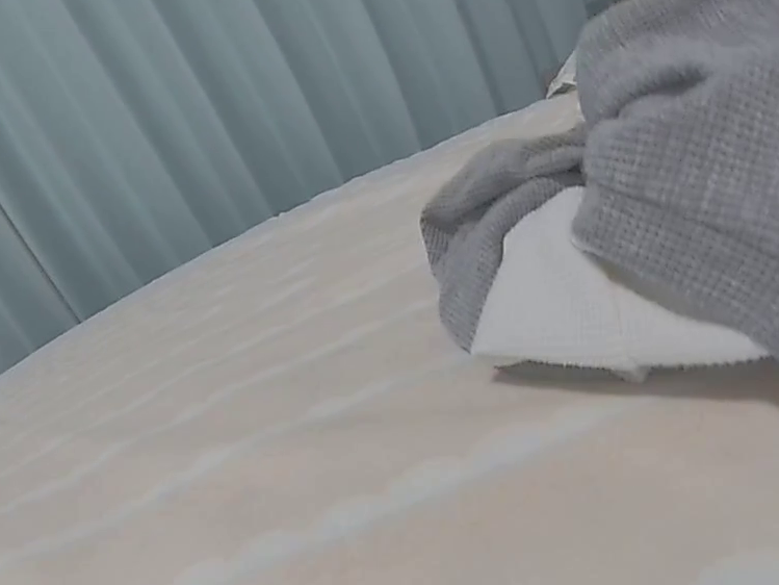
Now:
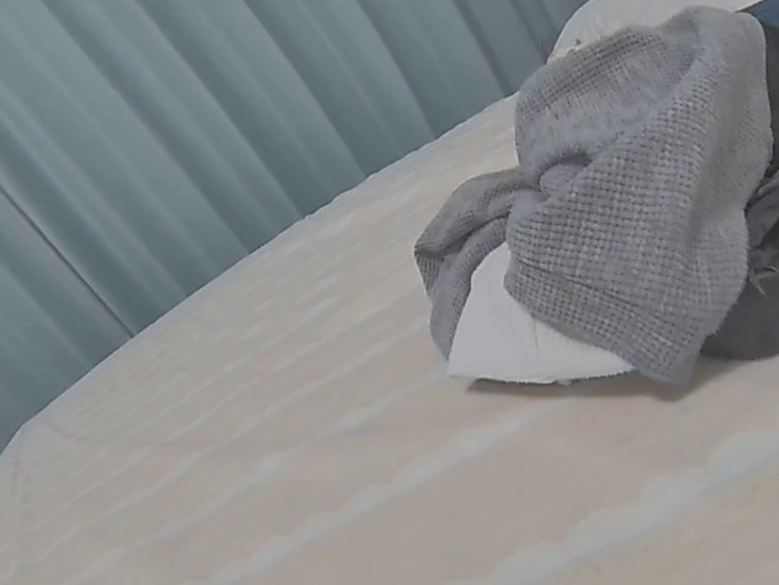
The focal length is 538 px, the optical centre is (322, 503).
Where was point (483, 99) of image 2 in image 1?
[479, 117]
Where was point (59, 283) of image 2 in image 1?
[13, 262]
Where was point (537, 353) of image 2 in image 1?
[616, 326]
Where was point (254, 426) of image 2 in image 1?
[196, 414]
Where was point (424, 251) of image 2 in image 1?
[433, 220]
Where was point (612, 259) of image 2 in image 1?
[752, 194]
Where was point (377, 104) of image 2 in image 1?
[369, 117]
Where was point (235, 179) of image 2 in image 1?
[211, 174]
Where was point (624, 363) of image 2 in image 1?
[753, 346]
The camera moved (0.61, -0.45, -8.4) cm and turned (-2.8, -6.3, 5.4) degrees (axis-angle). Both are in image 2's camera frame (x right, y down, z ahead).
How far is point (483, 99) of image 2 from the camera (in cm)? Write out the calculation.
Match in image 1: (479, 117)
Lens distortion: too large to triangulate
Depth ≈ 112.2 cm
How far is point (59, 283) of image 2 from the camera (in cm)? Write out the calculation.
Match in image 1: (13, 262)
Lens distortion: too large to triangulate
Depth ≈ 142.7 cm
